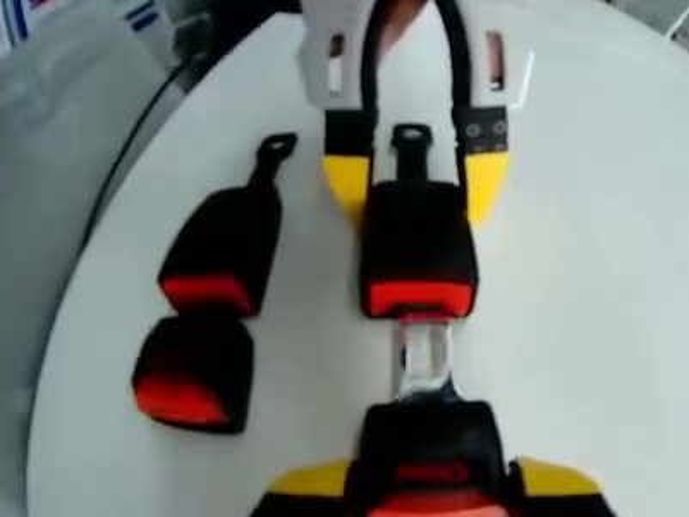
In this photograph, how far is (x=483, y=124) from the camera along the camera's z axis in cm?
14.0

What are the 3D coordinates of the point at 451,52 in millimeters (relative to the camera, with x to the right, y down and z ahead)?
(40, -90, 133)

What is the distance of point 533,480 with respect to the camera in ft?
0.241

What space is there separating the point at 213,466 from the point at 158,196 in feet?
0.641

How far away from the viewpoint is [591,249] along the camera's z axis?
172 millimetres

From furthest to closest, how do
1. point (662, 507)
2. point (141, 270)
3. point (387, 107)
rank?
point (387, 107) > point (141, 270) > point (662, 507)

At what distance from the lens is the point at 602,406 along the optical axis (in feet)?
0.391

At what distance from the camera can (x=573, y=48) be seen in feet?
1.327

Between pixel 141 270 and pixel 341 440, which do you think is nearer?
pixel 341 440

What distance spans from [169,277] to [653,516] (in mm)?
242

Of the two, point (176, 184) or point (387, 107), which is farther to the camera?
point (387, 107)

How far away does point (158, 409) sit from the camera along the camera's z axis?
0.404ft

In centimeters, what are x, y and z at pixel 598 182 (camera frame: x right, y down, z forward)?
(17.5, -6.0, 20.7)

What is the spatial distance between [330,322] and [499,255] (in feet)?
0.302

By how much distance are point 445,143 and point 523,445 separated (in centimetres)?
20.0

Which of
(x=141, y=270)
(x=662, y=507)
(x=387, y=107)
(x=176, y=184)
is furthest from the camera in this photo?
(x=387, y=107)

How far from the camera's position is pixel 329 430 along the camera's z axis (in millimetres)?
133

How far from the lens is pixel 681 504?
3.10 inches

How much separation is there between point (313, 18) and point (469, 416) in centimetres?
16.6

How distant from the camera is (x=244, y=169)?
0.812 ft

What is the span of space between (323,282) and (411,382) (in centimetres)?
6.7

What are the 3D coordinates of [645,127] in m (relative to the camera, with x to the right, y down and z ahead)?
(0.293, -0.150, 0.259)
